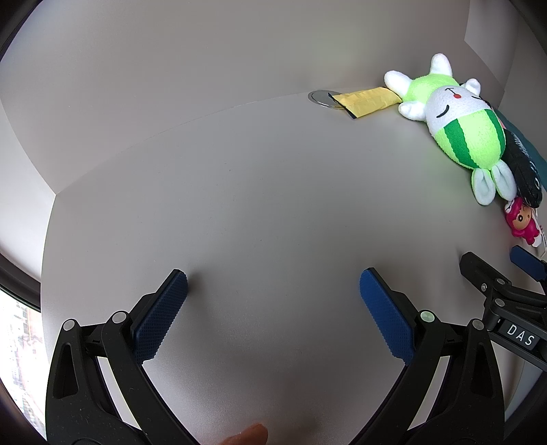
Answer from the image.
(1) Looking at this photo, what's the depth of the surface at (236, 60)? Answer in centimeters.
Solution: 18.4 centimeters.
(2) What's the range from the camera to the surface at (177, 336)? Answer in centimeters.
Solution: 10.0 centimeters.
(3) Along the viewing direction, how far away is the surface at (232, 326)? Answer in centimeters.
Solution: 10.5 centimeters.
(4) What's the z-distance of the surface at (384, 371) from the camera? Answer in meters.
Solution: 0.086 meters.
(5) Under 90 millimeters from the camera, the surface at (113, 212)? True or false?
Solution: False.
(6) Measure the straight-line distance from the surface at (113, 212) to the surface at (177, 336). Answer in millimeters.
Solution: 125 millimeters.
